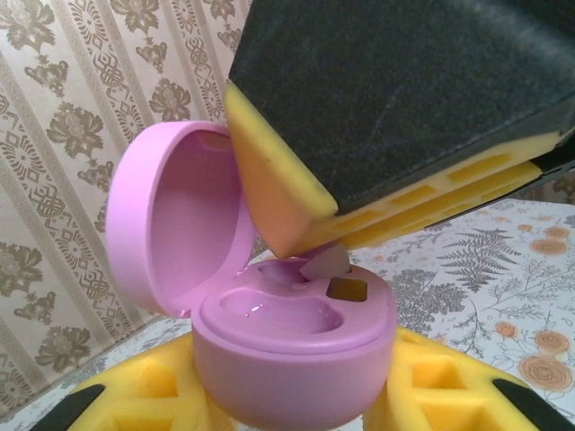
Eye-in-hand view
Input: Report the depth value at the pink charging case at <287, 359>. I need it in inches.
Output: 2.0 inches
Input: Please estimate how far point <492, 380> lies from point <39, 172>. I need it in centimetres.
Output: 53.5 centimetres
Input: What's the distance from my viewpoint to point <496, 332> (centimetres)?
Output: 36.3 centimetres
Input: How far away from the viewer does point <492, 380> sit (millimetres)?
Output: 61 millimetres
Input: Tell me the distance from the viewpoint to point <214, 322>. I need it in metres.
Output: 0.059 metres
